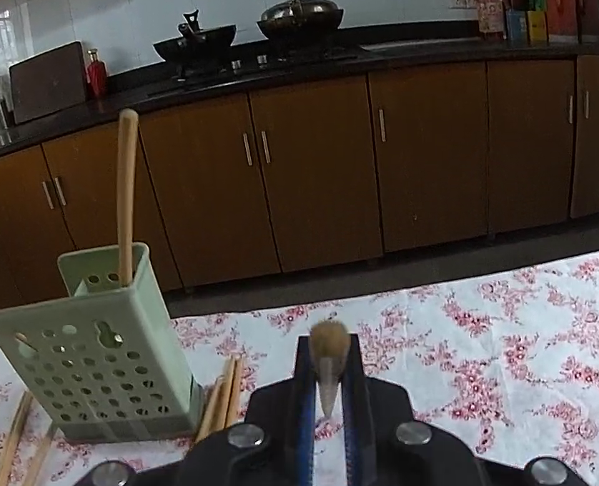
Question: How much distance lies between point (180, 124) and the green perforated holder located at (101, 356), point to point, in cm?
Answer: 114.4 centimeters

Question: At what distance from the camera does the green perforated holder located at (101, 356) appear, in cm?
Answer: 25.9 centimeters

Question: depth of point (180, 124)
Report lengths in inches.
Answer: 50.7 inches

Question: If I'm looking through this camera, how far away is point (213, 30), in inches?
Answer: 51.8 inches

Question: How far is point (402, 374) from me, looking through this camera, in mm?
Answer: 327 millimeters

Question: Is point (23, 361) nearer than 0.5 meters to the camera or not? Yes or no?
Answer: Yes

